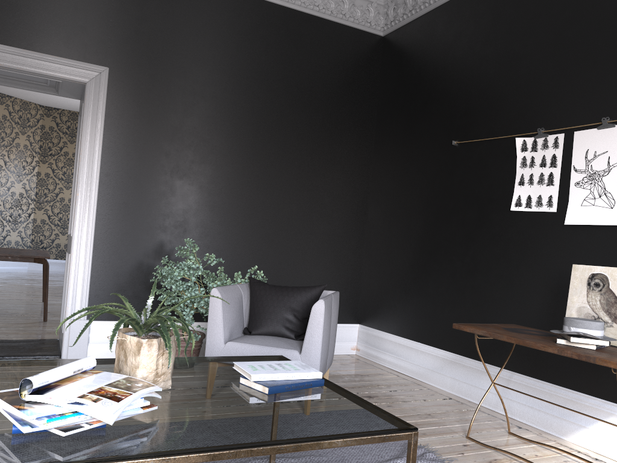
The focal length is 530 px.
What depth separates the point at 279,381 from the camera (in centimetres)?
206

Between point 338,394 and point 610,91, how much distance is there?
2801 mm

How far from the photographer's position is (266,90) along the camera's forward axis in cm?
532

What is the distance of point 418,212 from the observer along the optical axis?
5.13 meters

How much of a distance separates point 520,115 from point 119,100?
3362mm

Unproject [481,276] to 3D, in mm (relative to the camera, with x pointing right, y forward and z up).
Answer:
(1408, 4343, -278)

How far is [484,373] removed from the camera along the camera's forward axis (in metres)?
4.21

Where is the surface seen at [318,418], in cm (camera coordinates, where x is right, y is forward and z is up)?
(3, 175, -58)

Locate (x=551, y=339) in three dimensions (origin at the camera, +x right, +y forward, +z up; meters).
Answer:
(1.39, 3.05, -0.56)

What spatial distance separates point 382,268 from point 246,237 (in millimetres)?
1454

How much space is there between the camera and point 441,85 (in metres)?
4.97

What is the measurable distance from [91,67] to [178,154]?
3.33 feet

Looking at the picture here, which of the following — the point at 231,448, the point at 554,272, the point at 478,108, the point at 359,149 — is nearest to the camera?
the point at 231,448

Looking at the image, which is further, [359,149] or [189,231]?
[359,149]

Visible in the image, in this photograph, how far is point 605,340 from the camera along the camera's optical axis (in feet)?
9.03

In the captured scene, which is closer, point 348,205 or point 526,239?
point 526,239

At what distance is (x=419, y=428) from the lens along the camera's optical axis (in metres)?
3.49

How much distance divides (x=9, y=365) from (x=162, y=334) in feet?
2.27

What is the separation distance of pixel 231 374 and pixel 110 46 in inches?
142

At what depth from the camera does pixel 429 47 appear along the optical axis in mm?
5177

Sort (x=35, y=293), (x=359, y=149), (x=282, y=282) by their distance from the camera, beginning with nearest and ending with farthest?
(x=282, y=282), (x=359, y=149), (x=35, y=293)

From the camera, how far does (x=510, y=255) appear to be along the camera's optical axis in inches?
161

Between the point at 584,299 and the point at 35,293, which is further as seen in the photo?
the point at 35,293
